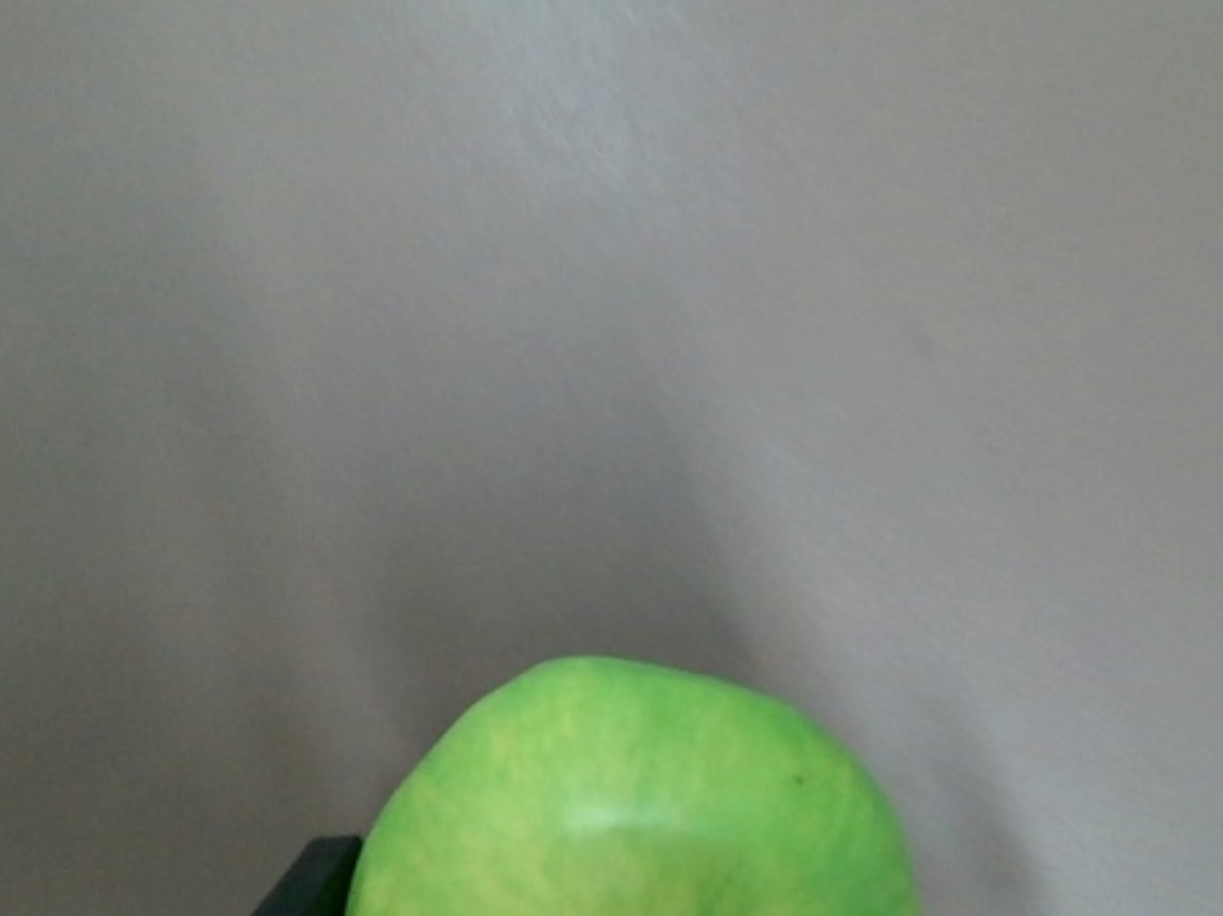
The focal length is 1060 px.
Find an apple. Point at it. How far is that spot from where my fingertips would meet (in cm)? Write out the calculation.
Where the fingertips would meet: pixel (641, 865), depth ≈ 16.4 cm
Apple: pixel (629, 887), depth ≈ 11.8 cm
Ahead = object depth − fingertip depth = 11.8 − 16.4 = -4.6 cm
Right of the fingertips ≈ 0.2 cm
Down from the fingertips ≈ -1.4 cm
Total distance = √(ahead² + right² + down²) = √((-4.6)² + 0.2² + (-1.4)²) = 4.8 cm
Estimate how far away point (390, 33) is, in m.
0.27
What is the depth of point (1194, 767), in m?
0.21
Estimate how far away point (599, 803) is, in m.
0.12
